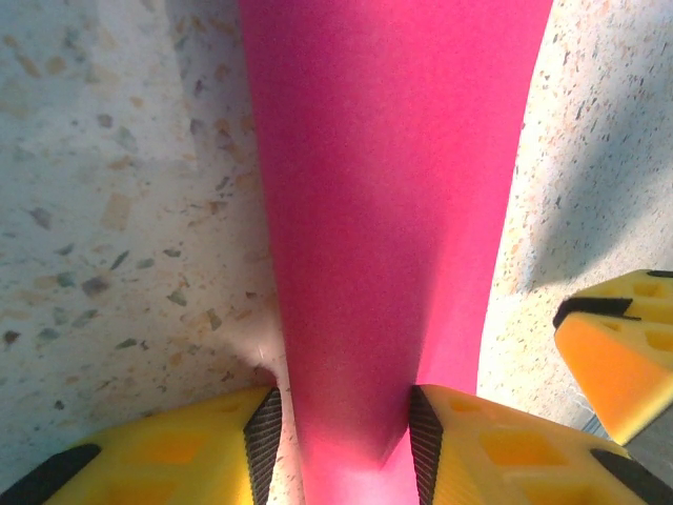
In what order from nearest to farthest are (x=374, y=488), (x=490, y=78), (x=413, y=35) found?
(x=413, y=35) < (x=490, y=78) < (x=374, y=488)

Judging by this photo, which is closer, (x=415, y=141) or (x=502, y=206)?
(x=415, y=141)

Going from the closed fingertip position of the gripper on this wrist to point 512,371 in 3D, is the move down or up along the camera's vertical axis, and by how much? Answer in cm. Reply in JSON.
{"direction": "down", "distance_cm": 2.3}

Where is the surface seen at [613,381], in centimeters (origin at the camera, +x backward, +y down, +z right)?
(-13.3, 4.2, 9.1)

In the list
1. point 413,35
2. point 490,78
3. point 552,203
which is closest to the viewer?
point 413,35

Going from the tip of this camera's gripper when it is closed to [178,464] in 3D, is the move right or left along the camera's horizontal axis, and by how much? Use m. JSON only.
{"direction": "left", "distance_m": 0.024}

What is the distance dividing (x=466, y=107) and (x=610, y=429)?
0.121 m

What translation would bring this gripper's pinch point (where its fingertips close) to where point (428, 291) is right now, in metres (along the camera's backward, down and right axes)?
(-0.001, -0.025, 0.020)

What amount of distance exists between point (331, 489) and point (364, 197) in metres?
0.081

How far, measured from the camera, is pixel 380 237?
74mm

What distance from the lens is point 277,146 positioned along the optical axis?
6.3 centimetres

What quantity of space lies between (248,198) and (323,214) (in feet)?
0.042

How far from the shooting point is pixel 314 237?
0.070 m

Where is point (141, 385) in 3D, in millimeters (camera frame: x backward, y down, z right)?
(-70, 23, -33)

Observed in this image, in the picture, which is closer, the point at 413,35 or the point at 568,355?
the point at 413,35

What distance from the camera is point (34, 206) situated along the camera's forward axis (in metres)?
0.050

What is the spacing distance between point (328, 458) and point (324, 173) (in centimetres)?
7.2

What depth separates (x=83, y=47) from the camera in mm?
47

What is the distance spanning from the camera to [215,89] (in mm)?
58

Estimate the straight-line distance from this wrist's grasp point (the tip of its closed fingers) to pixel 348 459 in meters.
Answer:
0.018

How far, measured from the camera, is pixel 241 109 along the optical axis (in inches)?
2.44

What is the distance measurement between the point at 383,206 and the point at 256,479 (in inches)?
2.17

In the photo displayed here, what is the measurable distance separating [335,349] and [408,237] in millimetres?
26

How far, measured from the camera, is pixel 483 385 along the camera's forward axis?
0.578 ft

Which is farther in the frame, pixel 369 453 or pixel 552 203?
pixel 552 203

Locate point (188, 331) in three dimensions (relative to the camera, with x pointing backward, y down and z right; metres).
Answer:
(-0.072, 0.014, -0.026)

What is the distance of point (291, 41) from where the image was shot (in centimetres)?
5.6
